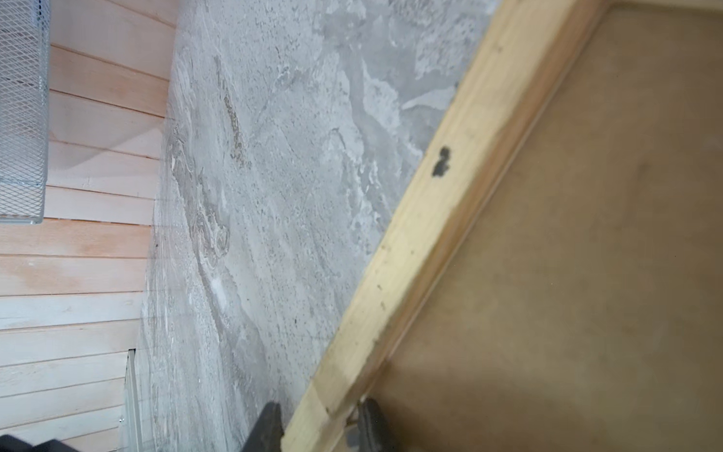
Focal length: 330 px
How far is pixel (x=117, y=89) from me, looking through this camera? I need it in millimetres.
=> roughly 450 millimetres
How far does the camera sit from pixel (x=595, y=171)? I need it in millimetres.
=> roughly 63 millimetres
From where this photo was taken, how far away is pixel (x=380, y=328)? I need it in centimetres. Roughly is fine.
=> roughly 9 centimetres
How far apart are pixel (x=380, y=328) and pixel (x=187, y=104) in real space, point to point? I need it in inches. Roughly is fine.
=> roughly 14 inches
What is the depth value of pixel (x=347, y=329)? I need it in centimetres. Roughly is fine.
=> roughly 9 centimetres
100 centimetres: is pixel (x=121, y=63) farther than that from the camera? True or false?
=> false
